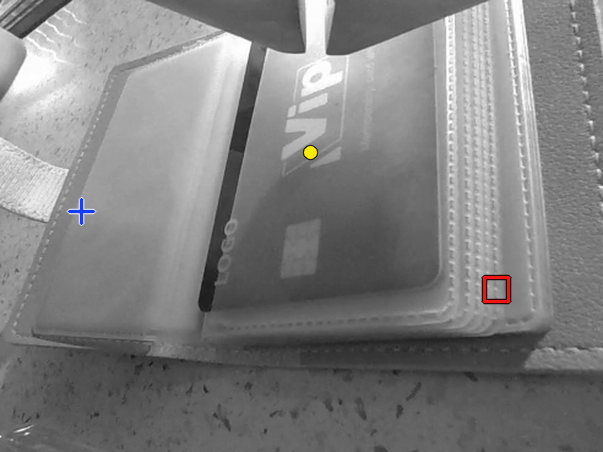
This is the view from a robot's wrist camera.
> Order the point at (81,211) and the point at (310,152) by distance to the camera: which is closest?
point at (310,152)
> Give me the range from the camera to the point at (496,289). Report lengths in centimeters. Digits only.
6.9
